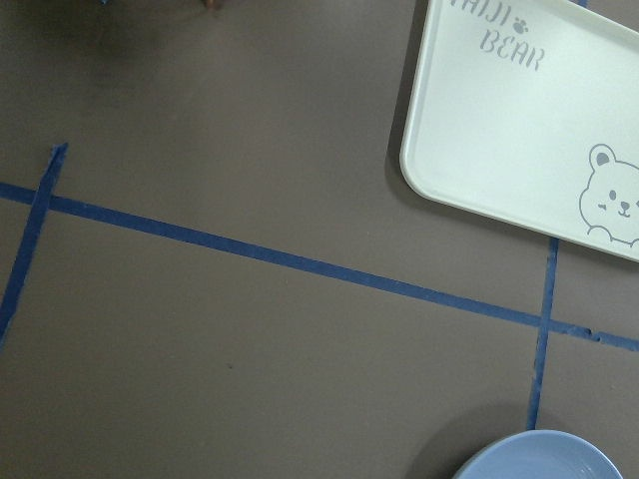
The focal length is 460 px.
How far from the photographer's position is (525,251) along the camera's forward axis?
0.40 meters

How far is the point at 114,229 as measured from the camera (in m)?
0.32

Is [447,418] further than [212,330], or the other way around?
[447,418]

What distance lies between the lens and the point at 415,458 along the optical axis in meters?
0.35

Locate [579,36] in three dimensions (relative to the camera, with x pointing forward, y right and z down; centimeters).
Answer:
(43.7, 24.6, -19.5)

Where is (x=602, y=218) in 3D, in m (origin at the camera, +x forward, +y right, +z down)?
(0.422, 0.257, -0.022)

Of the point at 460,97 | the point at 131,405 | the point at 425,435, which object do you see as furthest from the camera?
the point at 460,97

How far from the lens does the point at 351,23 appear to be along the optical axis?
37.8cm

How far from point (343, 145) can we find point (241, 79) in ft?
0.30

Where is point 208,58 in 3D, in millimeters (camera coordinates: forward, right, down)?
(344, -83, -136)

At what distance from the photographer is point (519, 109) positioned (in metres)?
0.41

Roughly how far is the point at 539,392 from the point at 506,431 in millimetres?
44

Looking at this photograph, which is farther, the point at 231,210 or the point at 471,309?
the point at 471,309

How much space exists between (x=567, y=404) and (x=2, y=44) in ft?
1.68

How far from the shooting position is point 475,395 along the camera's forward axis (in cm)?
37.3

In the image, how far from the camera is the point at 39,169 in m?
0.31

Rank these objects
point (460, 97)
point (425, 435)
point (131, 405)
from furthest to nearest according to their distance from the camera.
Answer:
1. point (460, 97)
2. point (425, 435)
3. point (131, 405)

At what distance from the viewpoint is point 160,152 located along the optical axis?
0.33 metres

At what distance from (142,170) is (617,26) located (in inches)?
18.10

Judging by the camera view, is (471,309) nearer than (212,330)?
No

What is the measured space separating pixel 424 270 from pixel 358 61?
0.583 feet

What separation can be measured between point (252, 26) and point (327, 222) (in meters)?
0.16

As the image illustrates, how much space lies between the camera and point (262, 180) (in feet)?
1.13
